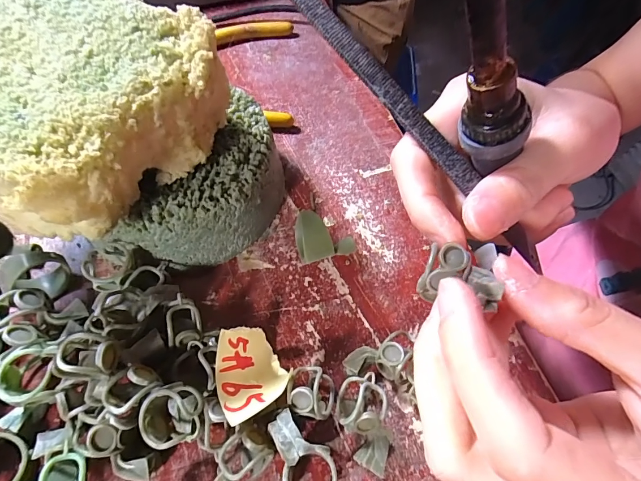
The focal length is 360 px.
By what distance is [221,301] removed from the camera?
0.577ft

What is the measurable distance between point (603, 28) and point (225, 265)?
1.40m

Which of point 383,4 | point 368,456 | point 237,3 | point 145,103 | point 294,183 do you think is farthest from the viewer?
point 383,4

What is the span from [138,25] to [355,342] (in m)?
0.16

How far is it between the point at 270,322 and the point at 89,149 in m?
0.10

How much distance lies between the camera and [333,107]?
0.831 feet

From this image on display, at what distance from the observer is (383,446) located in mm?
139

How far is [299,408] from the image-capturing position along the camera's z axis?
0.453ft

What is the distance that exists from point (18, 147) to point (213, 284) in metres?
0.10

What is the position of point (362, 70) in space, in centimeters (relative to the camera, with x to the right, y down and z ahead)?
(1.5, -6.3, 13.1)

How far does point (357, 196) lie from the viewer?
0.701ft

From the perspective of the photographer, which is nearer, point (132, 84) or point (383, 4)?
point (132, 84)

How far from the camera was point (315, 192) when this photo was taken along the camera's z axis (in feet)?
0.70

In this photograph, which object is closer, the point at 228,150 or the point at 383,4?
the point at 228,150

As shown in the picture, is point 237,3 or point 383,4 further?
point 383,4

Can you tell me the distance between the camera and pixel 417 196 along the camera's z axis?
0.13 meters

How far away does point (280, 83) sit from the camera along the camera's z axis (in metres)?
0.27

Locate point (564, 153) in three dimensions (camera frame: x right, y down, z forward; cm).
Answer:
(8.7, -3.1, 12.7)

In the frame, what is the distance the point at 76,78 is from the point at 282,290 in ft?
0.39

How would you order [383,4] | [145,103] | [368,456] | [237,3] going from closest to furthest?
[145,103]
[368,456]
[237,3]
[383,4]

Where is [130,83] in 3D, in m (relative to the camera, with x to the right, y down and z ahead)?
(-0.063, -0.052, 0.117)

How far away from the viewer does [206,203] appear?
0.16 metres

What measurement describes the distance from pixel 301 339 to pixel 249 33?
9.70 inches
